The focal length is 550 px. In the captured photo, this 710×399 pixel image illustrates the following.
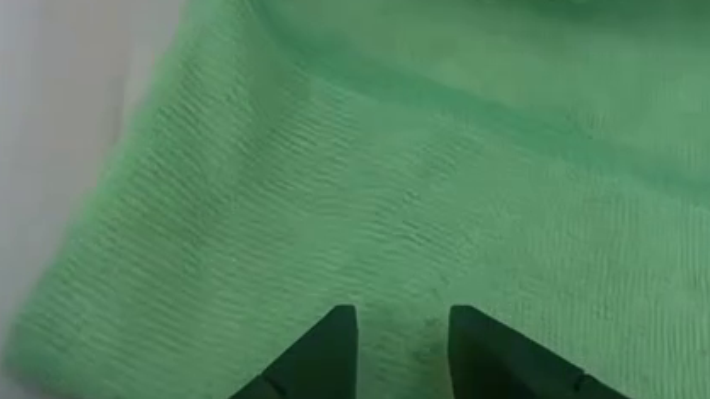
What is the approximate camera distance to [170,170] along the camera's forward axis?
120 millimetres

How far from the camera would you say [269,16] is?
13.7cm

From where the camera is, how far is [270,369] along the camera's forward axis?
7.5 centimetres

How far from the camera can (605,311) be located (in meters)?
0.121

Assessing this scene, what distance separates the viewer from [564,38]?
142 millimetres

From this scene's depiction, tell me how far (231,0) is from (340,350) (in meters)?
0.090

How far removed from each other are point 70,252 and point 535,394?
95 millimetres

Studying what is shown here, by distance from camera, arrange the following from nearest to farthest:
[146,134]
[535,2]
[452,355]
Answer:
1. [452,355]
2. [146,134]
3. [535,2]

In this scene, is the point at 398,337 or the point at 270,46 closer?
the point at 398,337

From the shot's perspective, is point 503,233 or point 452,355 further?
point 503,233

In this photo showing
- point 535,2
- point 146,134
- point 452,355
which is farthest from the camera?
point 535,2

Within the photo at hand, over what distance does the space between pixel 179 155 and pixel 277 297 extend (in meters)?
0.038

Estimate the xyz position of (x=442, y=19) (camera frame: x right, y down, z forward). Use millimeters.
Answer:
(22, -46, 143)

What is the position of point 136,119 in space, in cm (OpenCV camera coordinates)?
(-4.8, -1.7, 12.1)

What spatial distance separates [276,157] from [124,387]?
0.193 feet

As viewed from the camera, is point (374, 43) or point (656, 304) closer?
point (656, 304)

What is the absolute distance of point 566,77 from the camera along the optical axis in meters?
0.142

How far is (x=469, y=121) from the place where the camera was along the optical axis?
0.446ft

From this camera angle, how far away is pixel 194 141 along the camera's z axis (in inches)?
4.84

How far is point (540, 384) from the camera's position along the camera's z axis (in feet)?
0.228

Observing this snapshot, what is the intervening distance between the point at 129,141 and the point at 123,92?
0.108 ft

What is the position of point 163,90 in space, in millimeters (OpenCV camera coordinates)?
(-43, -24, 124)

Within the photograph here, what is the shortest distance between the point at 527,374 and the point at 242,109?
86mm
